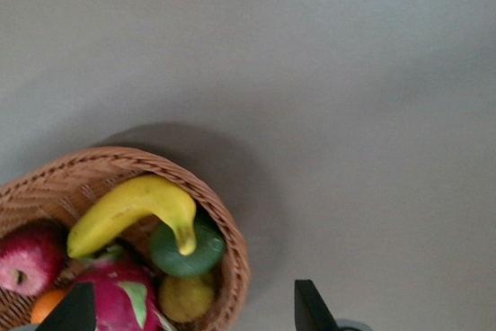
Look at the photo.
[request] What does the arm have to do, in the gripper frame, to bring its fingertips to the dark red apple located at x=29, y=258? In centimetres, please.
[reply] You'd move 18.1 cm left, 6.2 cm down and 18.6 cm forward.
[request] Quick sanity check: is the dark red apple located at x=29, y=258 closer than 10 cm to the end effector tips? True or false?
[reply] False
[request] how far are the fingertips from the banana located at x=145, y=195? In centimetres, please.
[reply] 17.0 cm in a straight line.
